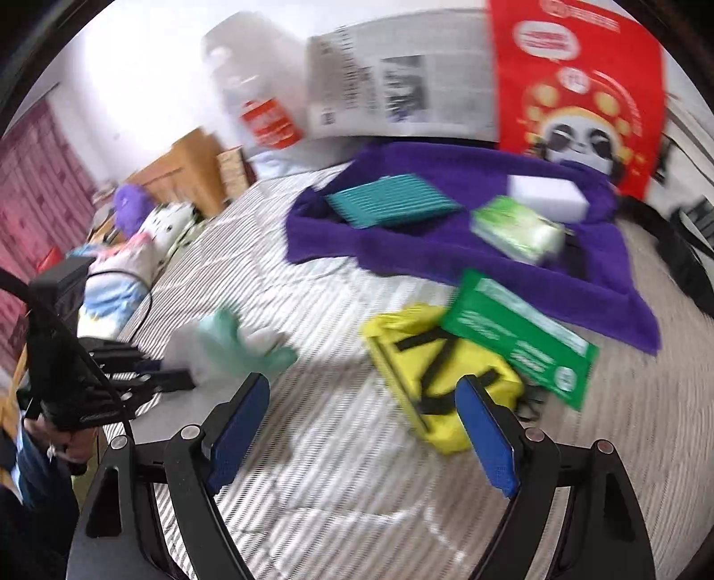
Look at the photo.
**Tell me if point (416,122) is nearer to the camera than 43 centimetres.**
Yes

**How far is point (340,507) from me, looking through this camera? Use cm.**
Approximately 13.9 centimetres

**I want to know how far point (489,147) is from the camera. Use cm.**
Approximately 30.5 centimetres

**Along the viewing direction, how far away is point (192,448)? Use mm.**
Approximately 61 millimetres

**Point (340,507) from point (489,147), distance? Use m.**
Approximately 0.428 metres

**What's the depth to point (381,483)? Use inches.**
Approximately 5.7 inches

